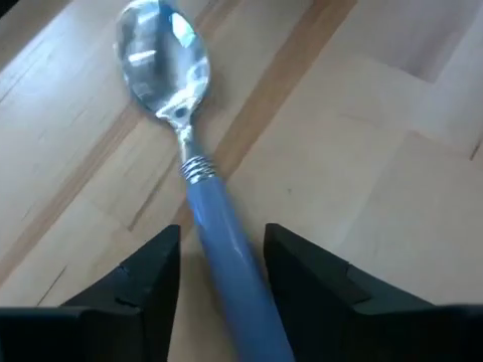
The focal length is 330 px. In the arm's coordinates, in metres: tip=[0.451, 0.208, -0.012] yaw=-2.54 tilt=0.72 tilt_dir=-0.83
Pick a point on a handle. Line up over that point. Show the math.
Handle: pixel (256, 326)
Where the gripper would land: (226, 240)
Error right in the image ≈ 0.008 m
Error up in the image ≈ -0.026 m
Image right, in the arm's axes = (cos(yaw), sin(yaw)) = (cos(-2.54), sin(-2.54)) = (-0.824, -0.566)
Image up, in the arm's axes = (-sin(yaw), cos(yaw)) = (0.566, -0.824)
Move = error right * image right + error up * image up = 0.008 * (-0.824, -0.566) + (-0.026) * (0.566, -0.824) = (-0.021, 0.017) m
New position = tip + move = (0.451, 0.208) + (-0.021, 0.017) = (0.430, 0.225) m
Length of the move = sqrt((-0.021)^2 + 0.017^2) = 0.027 m
Lined up already (within 0.02 m)? 0.027 >= 0.02, so no
